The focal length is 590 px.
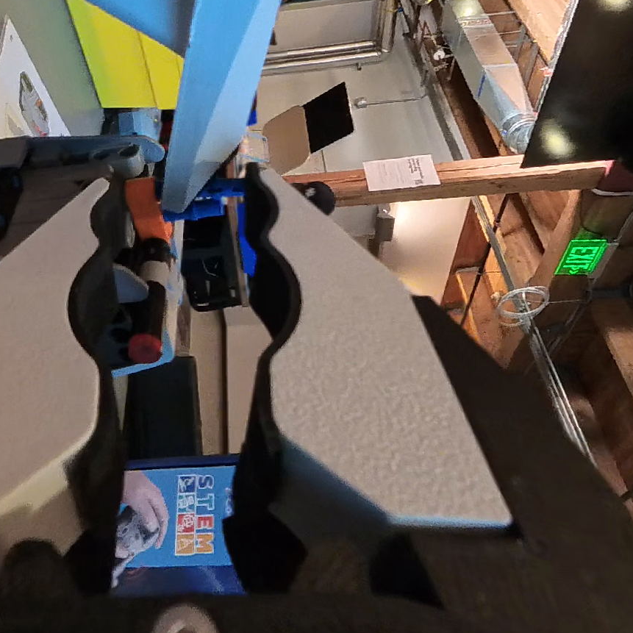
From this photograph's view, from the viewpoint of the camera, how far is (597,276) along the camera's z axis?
4684 mm

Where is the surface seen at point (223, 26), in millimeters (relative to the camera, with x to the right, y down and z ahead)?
(-19, -57, 106)

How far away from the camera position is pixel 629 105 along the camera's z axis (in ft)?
11.665

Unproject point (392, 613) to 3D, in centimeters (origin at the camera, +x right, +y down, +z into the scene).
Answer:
(0.5, 2.5, 5.9)

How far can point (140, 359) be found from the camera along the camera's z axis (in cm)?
13.8

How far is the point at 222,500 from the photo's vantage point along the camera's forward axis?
38.9 centimetres

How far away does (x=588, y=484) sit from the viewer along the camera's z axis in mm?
79

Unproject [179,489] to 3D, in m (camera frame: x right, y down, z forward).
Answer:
(-0.094, 0.108, 0.392)

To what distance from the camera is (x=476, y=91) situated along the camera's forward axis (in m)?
5.041

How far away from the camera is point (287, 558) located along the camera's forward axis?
0.868 feet

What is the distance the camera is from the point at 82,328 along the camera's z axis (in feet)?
0.302

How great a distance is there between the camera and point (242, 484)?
308 mm
